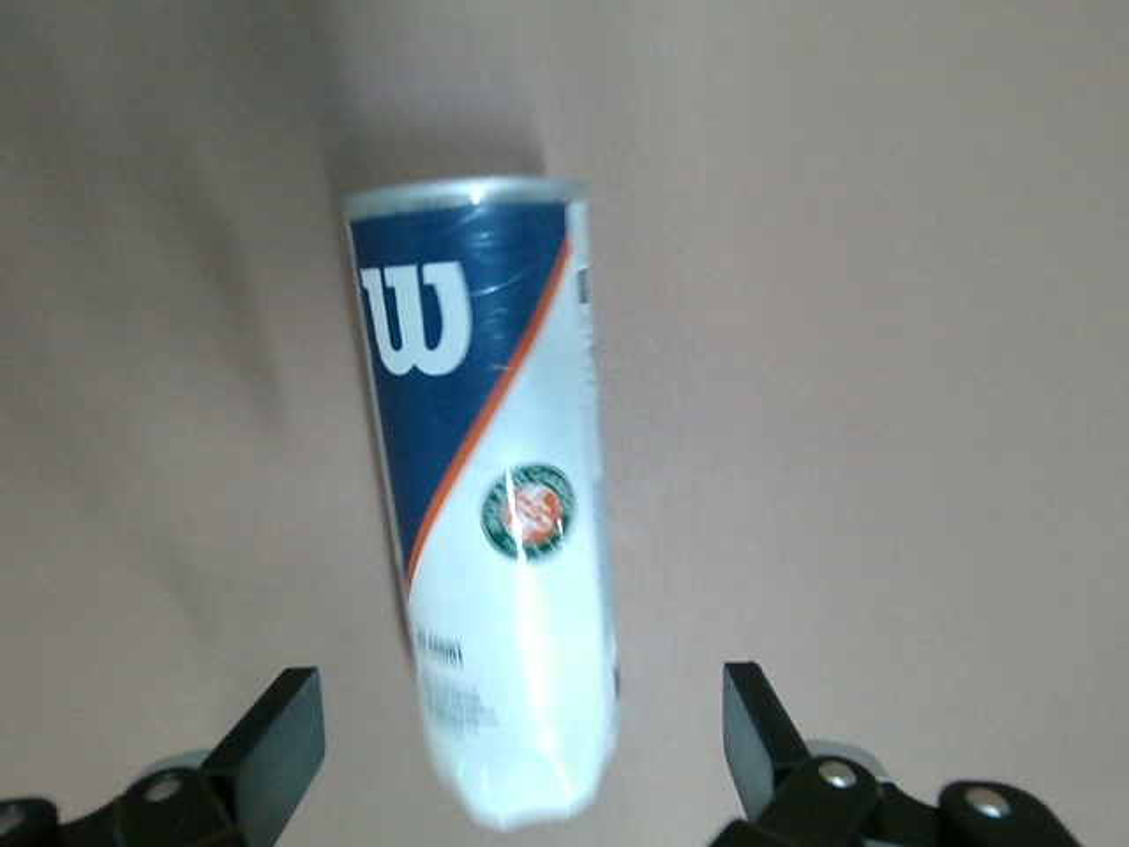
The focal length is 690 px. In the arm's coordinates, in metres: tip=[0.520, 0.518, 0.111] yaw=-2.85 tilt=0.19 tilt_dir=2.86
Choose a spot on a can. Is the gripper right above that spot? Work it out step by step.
Can: pixel (471, 265)
Going straight down, the gripper lands at: (513, 623)
Gap right in the picture ≈ -0.008 m
Gap up in the picture ≈ 0.096 m
Picture right, in the arm's axes = (cos(yaw), sin(yaw)) = (cos(-2.85), sin(-2.85)) = (-0.958, -0.287)
Picture up, in the arm's axes = (-sin(yaw), cos(yaw)) = (0.287, -0.958)
Move = gap right × picture right + gap up × picture up = -0.008 × (-0.958, -0.287) + 0.096 × (0.287, -0.958) = (0.035, -0.090) m
Target = tip + move = (0.520, 0.518) + (0.035, -0.090) = (0.555, 0.428) m
Length of the move = √(0.035² + (-0.090)²) = 0.097 m
Lined up (within 0.02 m)? 0.097 ≥ 0.02, so no
